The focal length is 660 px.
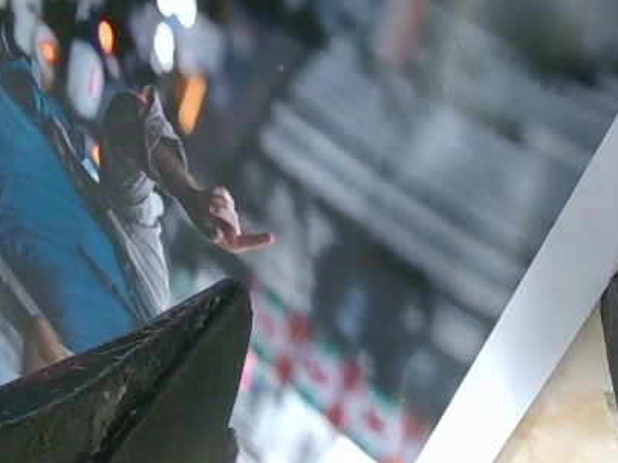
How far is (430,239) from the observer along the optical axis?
0.169 meters

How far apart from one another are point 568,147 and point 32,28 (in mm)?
195

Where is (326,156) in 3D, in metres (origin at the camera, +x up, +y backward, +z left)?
(0.020, -0.182, -0.005)

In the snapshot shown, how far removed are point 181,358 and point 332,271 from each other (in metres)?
0.083

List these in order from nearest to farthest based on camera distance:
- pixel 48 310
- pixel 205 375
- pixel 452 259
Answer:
pixel 205 375 < pixel 452 259 < pixel 48 310

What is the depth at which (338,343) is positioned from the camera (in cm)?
19.9

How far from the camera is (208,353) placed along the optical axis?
0.126 meters

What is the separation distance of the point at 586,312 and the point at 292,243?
0.087 metres

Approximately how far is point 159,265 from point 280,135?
75 mm

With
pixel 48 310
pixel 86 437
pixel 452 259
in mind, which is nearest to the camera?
pixel 86 437

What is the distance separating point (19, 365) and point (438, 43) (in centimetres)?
25.3

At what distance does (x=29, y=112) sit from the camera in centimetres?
26.6

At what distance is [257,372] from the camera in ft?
0.737

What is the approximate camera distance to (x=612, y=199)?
0.445 feet

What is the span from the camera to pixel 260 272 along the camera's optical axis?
210mm

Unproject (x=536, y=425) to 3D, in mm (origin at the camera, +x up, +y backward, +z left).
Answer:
(-50, -164, -58)

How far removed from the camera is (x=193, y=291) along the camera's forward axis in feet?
0.760

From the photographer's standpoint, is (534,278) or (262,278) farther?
(262,278)

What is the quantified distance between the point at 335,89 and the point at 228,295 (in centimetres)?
6.5

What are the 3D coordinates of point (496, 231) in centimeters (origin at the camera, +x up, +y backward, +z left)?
(0.0, -15.6, -4.5)

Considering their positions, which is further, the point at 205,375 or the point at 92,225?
the point at 92,225

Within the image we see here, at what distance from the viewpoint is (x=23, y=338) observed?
314 millimetres

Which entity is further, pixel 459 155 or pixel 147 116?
pixel 147 116
